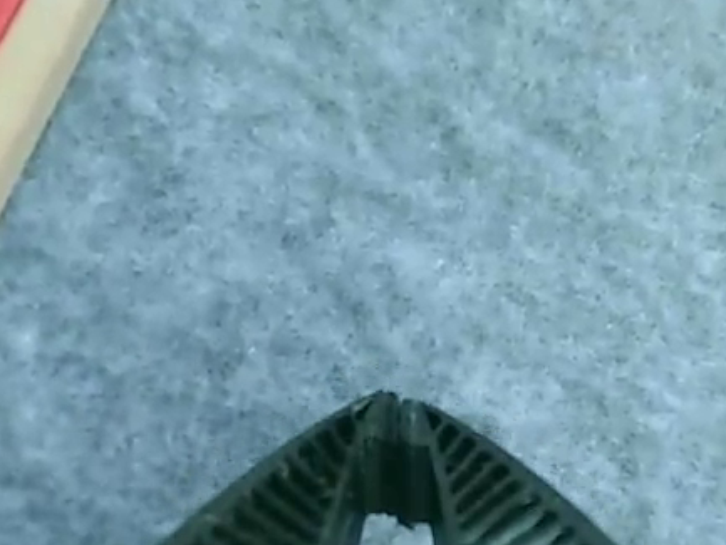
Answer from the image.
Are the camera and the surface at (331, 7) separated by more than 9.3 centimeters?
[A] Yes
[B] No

A

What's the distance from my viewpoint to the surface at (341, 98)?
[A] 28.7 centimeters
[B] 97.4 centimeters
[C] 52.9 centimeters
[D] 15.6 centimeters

D

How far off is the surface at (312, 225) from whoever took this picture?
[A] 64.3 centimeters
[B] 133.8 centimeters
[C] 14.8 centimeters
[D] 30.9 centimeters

C

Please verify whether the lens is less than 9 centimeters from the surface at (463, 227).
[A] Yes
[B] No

B

